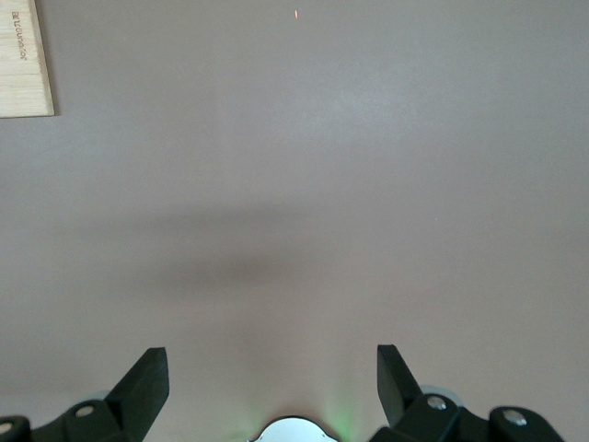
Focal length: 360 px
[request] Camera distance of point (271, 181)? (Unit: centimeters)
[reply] 61.5 cm
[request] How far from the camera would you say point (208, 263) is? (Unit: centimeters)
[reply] 64.5 cm
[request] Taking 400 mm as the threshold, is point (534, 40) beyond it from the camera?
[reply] Yes
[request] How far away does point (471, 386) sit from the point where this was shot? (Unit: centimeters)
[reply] 68.9 cm
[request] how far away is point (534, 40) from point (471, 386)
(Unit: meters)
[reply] 0.625 m
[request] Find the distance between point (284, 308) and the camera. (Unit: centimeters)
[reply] 66.2 cm
